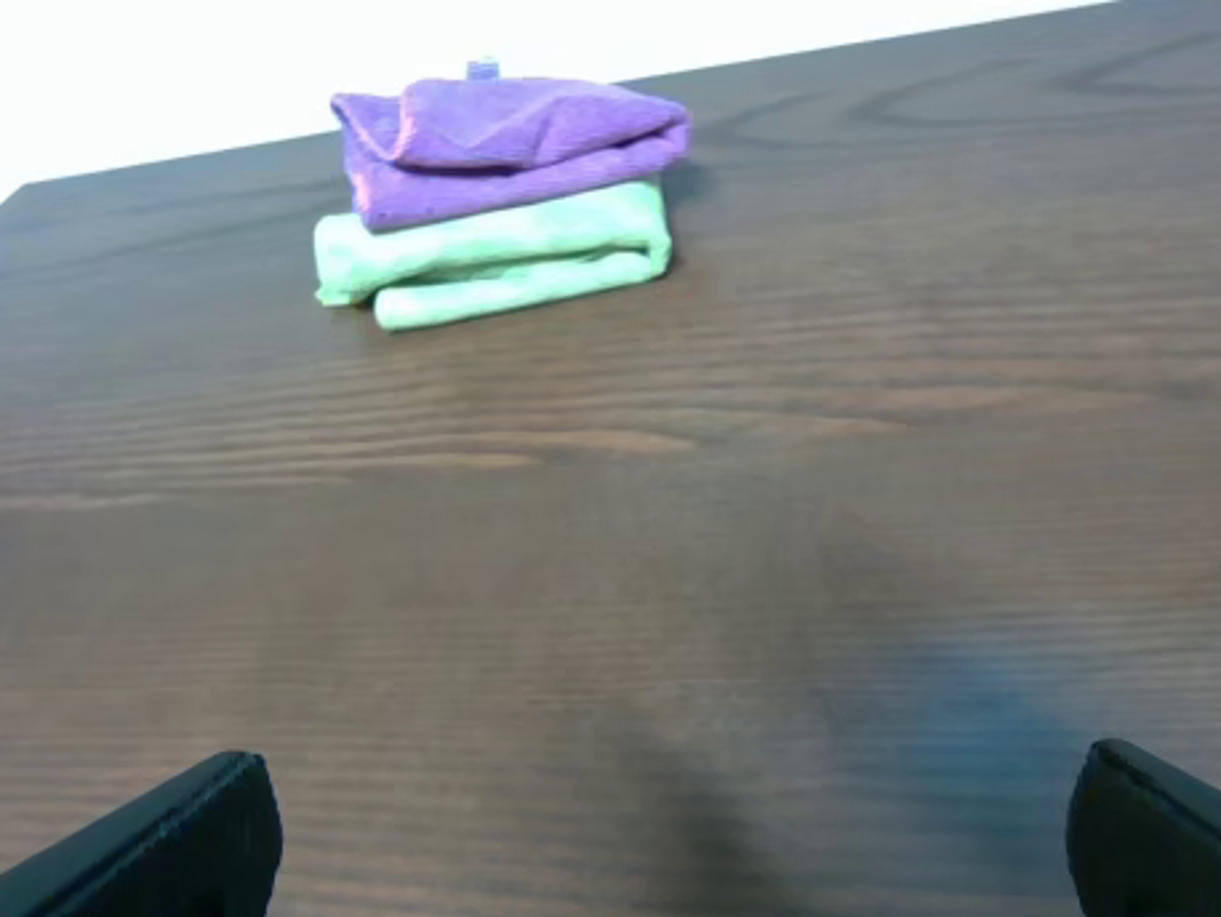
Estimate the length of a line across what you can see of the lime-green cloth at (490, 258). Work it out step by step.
Actual size ≈ 16.2 cm
Edge pixels: (321, 277), (671, 238)
Apparent size = √((671 − 321)² + (277 − 238)²) = 352 px
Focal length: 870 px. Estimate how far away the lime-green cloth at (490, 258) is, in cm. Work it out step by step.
Distance = focal length × actual size / apparent size = 870 × 16.2 / 352 = 40.0 cm
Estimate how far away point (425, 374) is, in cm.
37.9
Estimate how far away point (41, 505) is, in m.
0.366
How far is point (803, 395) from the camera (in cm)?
32.6
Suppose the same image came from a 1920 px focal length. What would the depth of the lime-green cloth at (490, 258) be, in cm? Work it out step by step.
Distance = focal length × actual size / apparent size = 1920 × 16.2 / 352 = 88.4 cm
